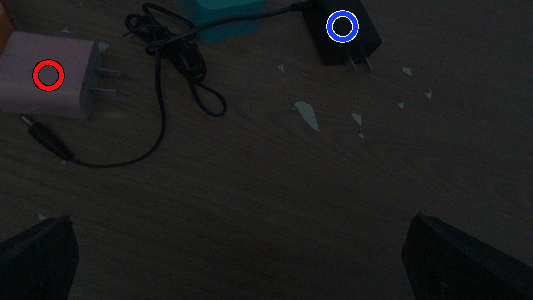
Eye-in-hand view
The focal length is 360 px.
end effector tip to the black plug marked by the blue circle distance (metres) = 0.177
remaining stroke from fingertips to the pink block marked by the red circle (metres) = 0.098
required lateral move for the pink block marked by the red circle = left
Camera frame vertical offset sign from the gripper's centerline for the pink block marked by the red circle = up
